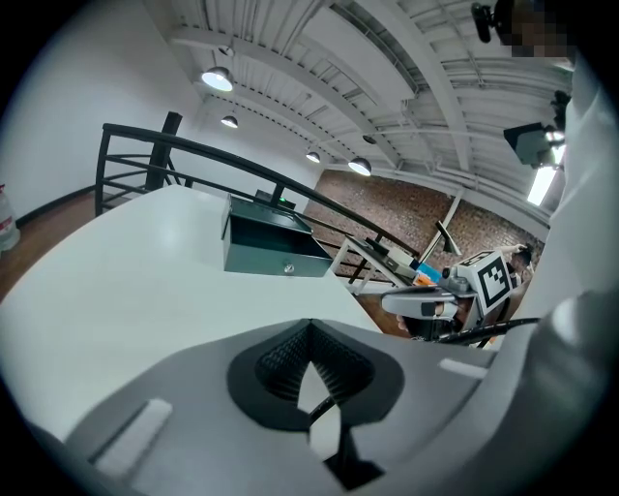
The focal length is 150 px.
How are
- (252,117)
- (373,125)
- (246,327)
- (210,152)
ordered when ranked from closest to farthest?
1. (246,327)
2. (210,152)
3. (373,125)
4. (252,117)

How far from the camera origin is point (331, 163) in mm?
5998

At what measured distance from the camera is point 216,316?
0.513 ft

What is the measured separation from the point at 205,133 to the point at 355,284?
669.1cm

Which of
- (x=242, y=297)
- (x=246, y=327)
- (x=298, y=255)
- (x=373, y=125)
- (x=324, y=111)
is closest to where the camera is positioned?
(x=246, y=327)

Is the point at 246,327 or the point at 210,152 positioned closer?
the point at 246,327

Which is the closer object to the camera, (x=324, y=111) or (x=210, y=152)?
(x=210, y=152)

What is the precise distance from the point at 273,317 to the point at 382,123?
402.1 centimetres

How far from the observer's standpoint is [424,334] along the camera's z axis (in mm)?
169

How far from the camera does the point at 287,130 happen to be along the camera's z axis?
4.922 meters

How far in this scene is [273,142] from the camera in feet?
16.361

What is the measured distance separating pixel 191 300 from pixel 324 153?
7.103 meters

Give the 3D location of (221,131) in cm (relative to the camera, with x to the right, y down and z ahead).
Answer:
(-324.8, -426.9, 402.5)

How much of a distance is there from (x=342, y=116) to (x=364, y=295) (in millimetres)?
4212

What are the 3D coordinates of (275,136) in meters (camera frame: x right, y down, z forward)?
(-1.360, -4.411, 4.882)

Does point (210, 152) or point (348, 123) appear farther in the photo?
point (348, 123)

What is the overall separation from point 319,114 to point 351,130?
1.008m

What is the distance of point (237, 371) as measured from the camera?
0.178ft

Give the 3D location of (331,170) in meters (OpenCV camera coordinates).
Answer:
(0.934, -3.343, 5.828)

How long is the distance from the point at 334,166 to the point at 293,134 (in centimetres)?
214.2

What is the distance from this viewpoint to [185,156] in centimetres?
348.0

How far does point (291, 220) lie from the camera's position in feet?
1.525

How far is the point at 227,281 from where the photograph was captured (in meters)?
0.217
